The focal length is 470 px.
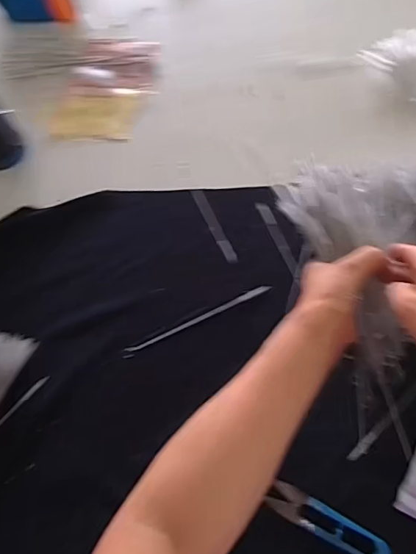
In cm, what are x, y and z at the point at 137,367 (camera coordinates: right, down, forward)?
(-7.5, 9.6, 52.5)

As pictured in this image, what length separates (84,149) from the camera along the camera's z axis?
634 mm

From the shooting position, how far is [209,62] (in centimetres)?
67.9

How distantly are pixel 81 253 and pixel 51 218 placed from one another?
0.218 feet

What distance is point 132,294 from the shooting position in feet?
1.83

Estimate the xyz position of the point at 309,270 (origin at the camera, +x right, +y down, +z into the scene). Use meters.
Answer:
(0.098, -0.007, 0.451)

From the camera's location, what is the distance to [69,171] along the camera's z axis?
622 mm

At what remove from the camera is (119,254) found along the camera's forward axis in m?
0.57

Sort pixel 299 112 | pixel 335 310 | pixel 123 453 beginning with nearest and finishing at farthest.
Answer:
pixel 335 310 → pixel 123 453 → pixel 299 112

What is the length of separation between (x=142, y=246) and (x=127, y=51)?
0.34m

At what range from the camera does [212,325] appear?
536mm

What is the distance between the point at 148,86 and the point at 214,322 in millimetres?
362

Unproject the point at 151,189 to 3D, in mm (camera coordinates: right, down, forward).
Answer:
(-71, -111, 601)

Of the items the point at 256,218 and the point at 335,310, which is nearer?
the point at 335,310

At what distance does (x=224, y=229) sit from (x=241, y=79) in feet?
0.80

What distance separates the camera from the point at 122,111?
2.154 feet

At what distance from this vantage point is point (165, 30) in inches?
29.32

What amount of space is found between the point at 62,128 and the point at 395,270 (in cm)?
47.0

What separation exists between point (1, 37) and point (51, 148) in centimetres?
27.4

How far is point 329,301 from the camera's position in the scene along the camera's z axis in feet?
1.31

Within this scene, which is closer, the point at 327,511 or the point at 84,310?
the point at 327,511

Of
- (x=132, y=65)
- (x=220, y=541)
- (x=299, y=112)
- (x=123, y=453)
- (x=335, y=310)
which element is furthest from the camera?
(x=132, y=65)

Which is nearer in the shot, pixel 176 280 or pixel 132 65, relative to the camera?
pixel 176 280
